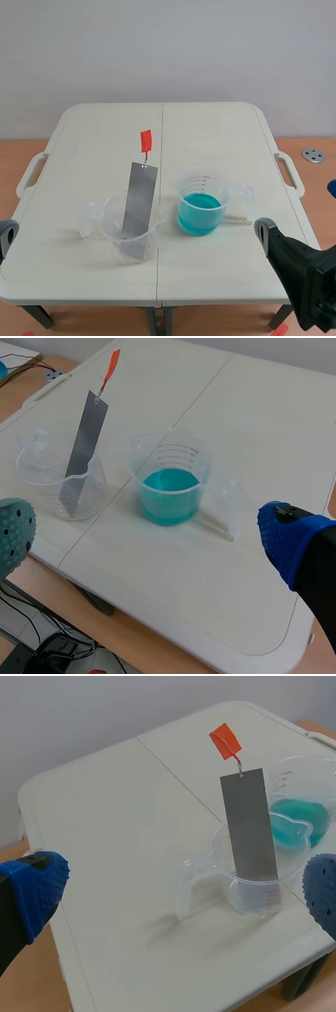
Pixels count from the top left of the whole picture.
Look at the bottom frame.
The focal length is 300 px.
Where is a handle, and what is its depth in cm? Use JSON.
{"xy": [225, 741], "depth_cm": 30.2}
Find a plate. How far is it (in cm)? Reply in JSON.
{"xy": [250, 834], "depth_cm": 31.5}
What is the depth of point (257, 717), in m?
0.615
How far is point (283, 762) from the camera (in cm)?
38.5
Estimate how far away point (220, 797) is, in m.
0.472
